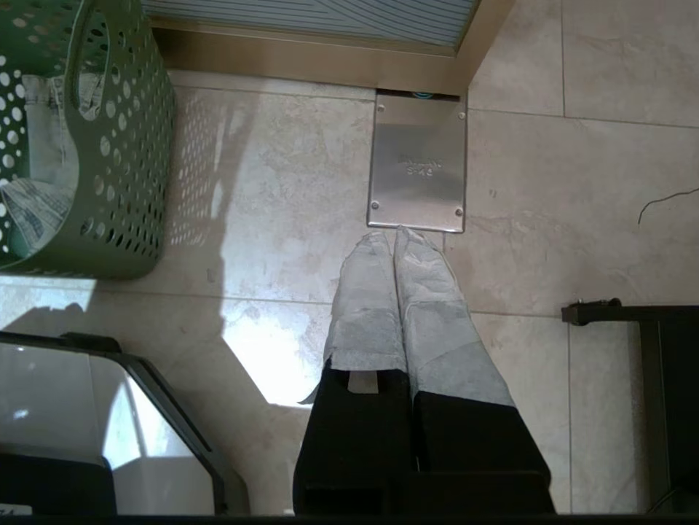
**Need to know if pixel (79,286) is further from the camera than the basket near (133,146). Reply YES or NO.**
YES

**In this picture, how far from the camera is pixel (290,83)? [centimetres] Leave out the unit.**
75.8

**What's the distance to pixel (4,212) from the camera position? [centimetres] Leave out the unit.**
65.5

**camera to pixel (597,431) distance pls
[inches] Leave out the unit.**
28.1

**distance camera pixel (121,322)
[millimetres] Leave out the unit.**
697

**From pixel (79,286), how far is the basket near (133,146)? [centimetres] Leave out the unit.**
27.1

